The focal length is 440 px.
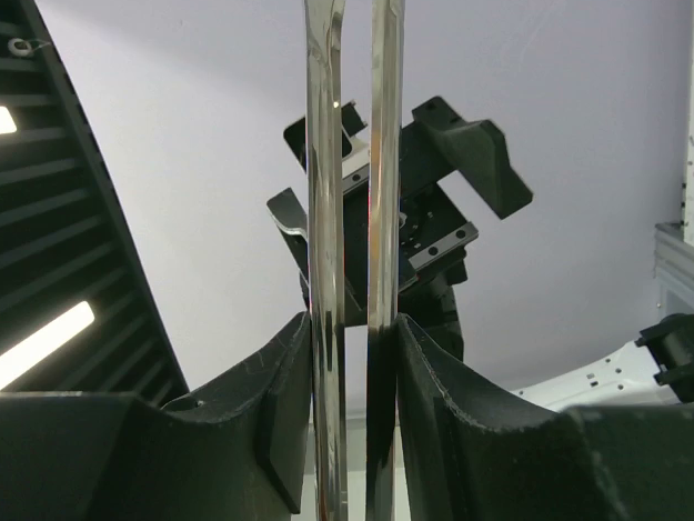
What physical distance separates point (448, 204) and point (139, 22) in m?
0.604

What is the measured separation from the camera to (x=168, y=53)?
2.171 ft

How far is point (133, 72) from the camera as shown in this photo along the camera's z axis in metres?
0.679

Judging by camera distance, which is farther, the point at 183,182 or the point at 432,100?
the point at 183,182

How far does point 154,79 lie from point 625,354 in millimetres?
752

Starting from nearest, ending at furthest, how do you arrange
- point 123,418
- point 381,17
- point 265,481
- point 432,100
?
point 123,418
point 265,481
point 381,17
point 432,100

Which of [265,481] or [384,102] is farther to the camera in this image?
[384,102]

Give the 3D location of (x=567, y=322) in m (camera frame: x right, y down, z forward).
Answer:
(0.401, 0.113, 0.777)

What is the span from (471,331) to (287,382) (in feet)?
2.519

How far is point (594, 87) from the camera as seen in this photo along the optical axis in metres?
0.628

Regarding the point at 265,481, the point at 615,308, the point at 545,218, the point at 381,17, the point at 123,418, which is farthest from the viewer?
the point at 615,308

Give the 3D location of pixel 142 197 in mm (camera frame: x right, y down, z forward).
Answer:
(-350, -108, 756)

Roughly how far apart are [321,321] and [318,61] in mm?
70

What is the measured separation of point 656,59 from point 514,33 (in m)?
0.205

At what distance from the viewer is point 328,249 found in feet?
0.398

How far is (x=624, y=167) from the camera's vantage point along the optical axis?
66.6 centimetres

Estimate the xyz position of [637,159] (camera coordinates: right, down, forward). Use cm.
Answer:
(45.0, -15.6, 65.9)

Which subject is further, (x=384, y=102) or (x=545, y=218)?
(x=545, y=218)

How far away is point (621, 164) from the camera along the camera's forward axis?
2.181 ft

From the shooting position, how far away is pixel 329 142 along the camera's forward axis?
11.8 centimetres

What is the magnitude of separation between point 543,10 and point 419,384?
0.685m

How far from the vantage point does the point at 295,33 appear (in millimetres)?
631

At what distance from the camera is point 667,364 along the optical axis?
448 millimetres
